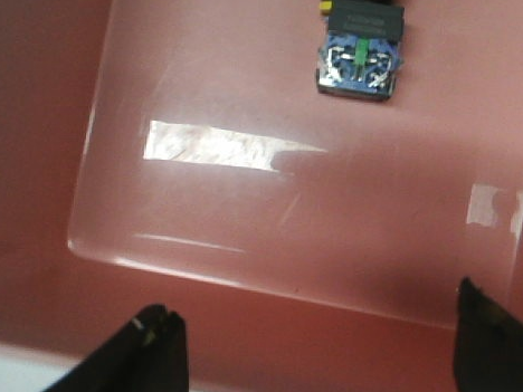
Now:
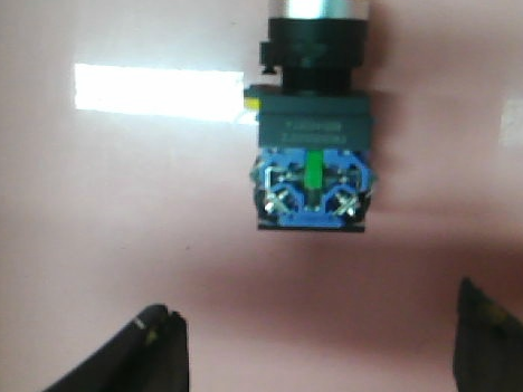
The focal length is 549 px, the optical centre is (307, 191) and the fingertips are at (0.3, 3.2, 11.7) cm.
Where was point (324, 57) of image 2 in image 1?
out of view
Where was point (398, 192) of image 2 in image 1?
[412, 96]
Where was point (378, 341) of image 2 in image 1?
[386, 213]
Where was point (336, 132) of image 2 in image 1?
[380, 26]
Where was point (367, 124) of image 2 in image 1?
[400, 24]
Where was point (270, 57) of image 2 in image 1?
out of view
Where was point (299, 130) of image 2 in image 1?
[355, 22]
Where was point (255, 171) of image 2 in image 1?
[322, 49]
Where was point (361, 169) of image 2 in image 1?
[392, 55]
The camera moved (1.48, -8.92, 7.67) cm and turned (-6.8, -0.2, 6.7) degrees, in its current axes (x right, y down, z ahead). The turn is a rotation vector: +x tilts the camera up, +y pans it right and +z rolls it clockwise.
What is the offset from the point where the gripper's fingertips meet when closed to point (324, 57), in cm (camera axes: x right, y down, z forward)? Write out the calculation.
Same point in image 1: out of view, so can't triangulate
Depth by eye ≈ 16.0 cm
Right of the camera = (x - centre x) · depth / focal length = (324 - 307) · 16.0 / 549 = 0.5 cm
Down from the camera = (y - centre y) · depth / focal length = (57 - 191) · 16.0 / 549 = -3.9 cm
From the fingertips = (right, down, depth) - fingertips = (0.5, -3.9, 16.0) - (0.3, 3.2, 11.7) = (0.2, -7.1, 4.3) cm
Would closing now pinch that exact spot? no
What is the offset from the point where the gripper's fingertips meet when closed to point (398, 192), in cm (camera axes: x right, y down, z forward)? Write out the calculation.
Same point in image 1: (412, 96)
Lens distortion: small
With the camera's turn undone = (412, 96) rotated by (6.8, 0.2, -6.7) degrees = (401, 15)
Shift in y = 15 - 192 = -177 px
Pixels from centre = 15 - 191 = -176 px
Depth = (focal length · move down - pixels from centre · move ahead) / shift = (549 · (-8.92) - (-176) · 7.67) / (-177) = (-4897.08 - (-1349.92)) / (-177) = -3547.16 / (-177) = 20.0 cm
Right of the camera = (x - centre x) · depth / focal length = (398 - 307) · 20.0 / 549 = 3.3 cm
Down from the camera = (y - centre y) · depth / focal length = (192 - 191) · 20.0 / 549 = 0.0 cm
From the fingertips = (right, down, depth) - fingertips = (3.3, 0.0, 20.0) - (0.3, 3.2, 11.7) = (3.0, -3.2, 8.3) cm
Would closing now pinch that exact spot? no
